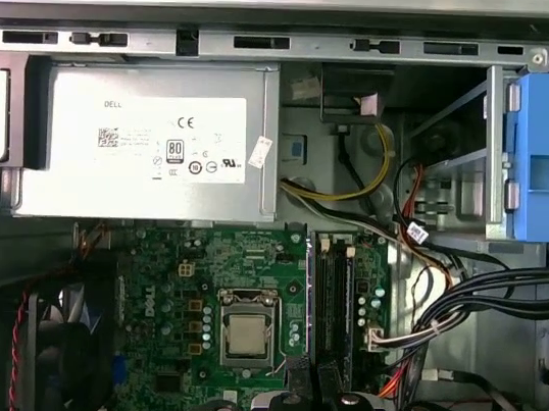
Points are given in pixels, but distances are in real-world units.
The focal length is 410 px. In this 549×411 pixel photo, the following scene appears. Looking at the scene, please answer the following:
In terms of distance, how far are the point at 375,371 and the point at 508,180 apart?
19.4 cm

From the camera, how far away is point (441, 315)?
0.277 m

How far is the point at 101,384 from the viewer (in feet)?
0.913

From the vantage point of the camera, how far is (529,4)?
184 millimetres

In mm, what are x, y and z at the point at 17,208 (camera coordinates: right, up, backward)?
(-130, -2, -207)

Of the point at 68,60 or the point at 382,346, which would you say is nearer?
the point at 68,60

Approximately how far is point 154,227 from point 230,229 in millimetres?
65

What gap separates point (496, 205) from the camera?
0.630 feet

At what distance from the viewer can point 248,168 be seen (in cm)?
20.3

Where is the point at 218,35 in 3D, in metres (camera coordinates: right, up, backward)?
(-0.027, 0.082, -0.196)

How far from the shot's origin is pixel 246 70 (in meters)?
0.204

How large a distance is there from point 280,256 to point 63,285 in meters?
0.163

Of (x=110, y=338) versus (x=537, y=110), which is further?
(x=110, y=338)

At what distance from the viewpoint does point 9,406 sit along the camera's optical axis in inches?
7.75

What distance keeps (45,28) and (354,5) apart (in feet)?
0.488

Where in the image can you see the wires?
(473,285)

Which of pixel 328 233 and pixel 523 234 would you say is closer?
pixel 523 234

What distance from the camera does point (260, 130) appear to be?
204 millimetres
